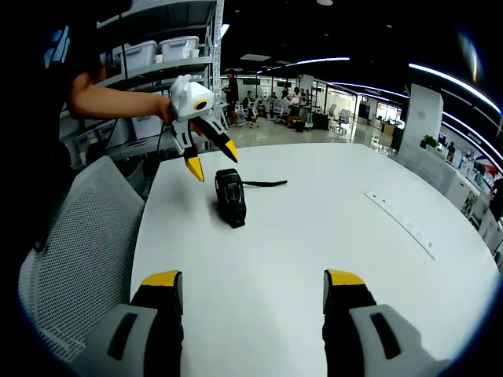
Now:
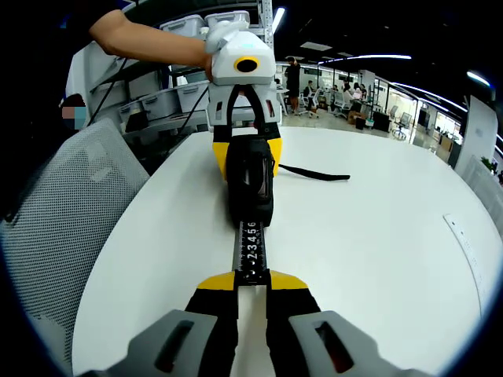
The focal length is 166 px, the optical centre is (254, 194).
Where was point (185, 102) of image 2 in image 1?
[140, 129]
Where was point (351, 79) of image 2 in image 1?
[289, 84]
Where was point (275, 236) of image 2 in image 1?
[249, 220]
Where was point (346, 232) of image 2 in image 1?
[288, 212]
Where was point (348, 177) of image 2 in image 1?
[286, 181]
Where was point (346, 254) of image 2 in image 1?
[291, 222]
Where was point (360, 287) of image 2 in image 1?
[303, 236]
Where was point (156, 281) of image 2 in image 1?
[191, 261]
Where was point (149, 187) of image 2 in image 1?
[150, 209]
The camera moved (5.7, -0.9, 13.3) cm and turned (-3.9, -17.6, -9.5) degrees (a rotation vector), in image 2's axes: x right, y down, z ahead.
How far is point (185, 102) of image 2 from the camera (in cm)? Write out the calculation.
Same point in image 1: (140, 129)
Lens distortion: too large to triangulate
Estimated depth ≈ 106.2 cm
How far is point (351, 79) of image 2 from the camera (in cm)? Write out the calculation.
Same point in image 1: (289, 84)
Lens distortion: too large to triangulate
Estimated depth ≈ 401.8 cm
